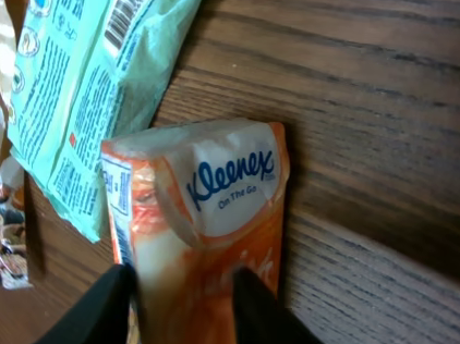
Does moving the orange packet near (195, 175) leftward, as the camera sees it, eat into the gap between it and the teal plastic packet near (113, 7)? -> yes
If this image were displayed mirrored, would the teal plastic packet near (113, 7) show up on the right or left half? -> right
